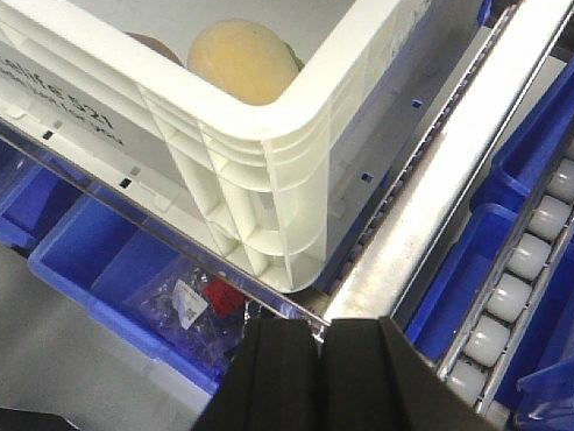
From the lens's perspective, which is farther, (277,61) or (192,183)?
(277,61)

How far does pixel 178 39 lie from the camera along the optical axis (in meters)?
0.50

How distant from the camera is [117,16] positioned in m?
0.51

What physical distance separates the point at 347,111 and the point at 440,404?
7.82 inches

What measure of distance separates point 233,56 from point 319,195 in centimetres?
11.5

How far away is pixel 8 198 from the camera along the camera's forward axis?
0.95m

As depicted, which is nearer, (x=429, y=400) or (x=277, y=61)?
(x=429, y=400)

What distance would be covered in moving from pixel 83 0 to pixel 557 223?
0.43m

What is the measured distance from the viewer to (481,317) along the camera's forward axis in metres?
0.37

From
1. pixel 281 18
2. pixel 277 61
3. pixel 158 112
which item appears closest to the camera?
pixel 158 112

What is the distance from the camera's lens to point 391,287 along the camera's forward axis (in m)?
0.38

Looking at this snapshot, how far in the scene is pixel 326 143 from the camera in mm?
245

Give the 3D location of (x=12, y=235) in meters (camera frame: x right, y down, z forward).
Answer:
(-0.453, 0.033, 0.983)

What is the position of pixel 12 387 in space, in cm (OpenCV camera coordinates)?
(-53.9, 33.8, 117.5)

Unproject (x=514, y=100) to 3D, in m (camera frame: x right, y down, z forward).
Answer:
(0.138, -0.070, 0.344)

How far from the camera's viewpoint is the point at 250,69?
35.0 cm

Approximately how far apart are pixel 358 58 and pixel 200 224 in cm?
21.8

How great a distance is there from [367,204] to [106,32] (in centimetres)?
25.8

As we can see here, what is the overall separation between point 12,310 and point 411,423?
4.256ft

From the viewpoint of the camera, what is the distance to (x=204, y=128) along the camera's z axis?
0.20 metres

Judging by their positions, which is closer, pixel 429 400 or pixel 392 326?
pixel 429 400

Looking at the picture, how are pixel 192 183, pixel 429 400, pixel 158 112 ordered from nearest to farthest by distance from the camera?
pixel 429 400 → pixel 158 112 → pixel 192 183

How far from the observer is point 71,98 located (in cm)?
31.9
